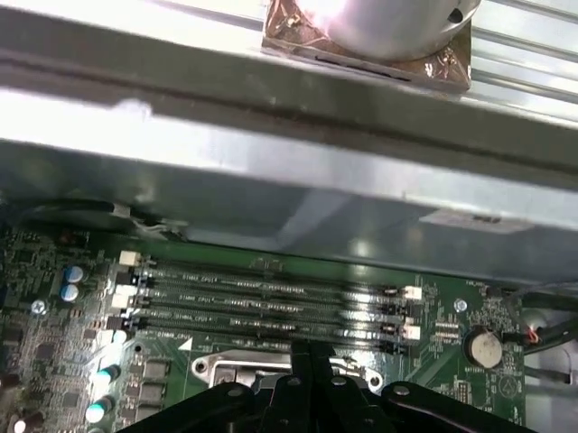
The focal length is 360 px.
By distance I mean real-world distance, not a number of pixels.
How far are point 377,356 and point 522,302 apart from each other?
0.382 feet

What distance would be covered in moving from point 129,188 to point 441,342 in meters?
0.19

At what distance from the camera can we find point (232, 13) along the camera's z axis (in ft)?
0.85

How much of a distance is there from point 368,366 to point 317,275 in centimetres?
5.8

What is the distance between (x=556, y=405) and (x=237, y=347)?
0.690ft

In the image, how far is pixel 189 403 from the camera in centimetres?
9.7

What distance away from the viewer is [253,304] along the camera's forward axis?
192mm

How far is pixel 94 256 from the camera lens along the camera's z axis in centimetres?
18.4

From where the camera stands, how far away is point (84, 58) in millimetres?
50

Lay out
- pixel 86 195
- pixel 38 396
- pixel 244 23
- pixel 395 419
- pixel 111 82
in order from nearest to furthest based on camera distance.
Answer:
pixel 111 82, pixel 395 419, pixel 86 195, pixel 38 396, pixel 244 23

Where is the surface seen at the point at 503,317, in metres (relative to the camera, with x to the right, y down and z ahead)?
(0.133, 0.060, 0.218)

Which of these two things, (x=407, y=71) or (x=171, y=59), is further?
(x=407, y=71)

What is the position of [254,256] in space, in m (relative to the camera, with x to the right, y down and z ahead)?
(-0.018, 0.020, 0.198)

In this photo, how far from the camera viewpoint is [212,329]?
187 millimetres

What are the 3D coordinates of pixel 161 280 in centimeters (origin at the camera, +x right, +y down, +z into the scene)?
(-6.5, 3.1, 18.5)

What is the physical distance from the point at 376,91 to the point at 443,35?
23.8 centimetres

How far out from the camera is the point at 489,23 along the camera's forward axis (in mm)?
294

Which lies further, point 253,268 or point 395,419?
point 253,268

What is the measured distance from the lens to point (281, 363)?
185 millimetres

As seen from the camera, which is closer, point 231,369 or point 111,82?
point 111,82

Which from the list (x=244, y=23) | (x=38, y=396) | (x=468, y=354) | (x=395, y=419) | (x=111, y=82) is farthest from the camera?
(x=244, y=23)

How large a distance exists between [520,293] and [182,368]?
19.5cm

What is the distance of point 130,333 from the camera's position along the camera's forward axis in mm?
179
